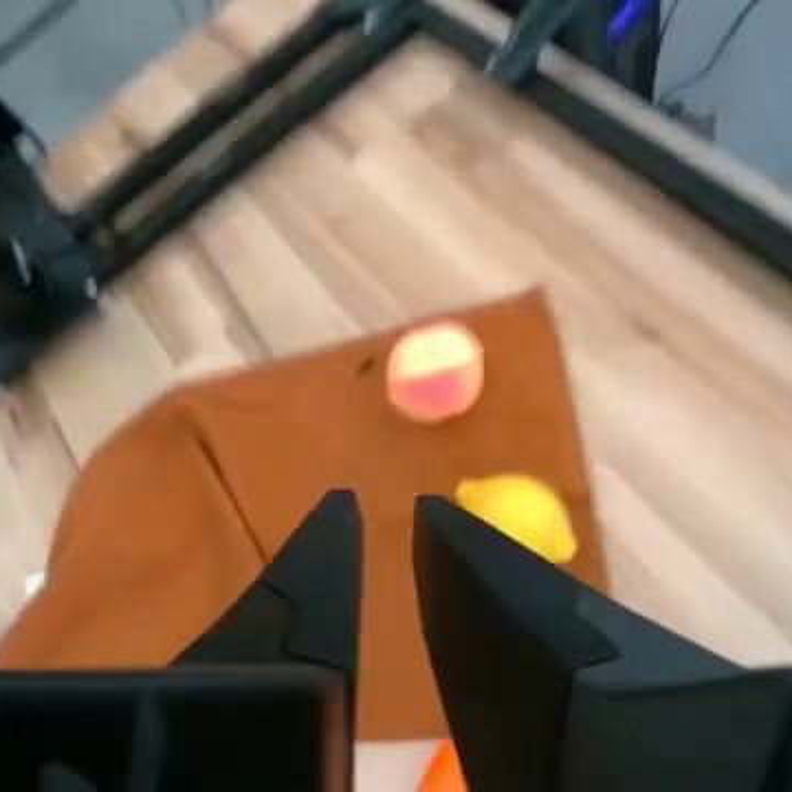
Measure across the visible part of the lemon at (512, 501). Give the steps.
Physical size ≈ 5.1 cm
Edges: (479, 480), (574, 540)
Apparent size = √((574 − 479)² + (540 − 480)²) = 112 px
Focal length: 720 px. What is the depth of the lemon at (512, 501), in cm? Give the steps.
Depth = focal length × physical size ÷ apparent size = 720 × 5.1 ÷ 112 = 32.8 cm
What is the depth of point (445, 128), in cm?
49.0
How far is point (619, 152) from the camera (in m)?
0.43
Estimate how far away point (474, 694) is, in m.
0.08
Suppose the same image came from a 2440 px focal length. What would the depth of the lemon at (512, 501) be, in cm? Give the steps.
Depth = focal length × physical size ÷ apparent size = 2440 × 5.1 ÷ 112 = 111.1 cm
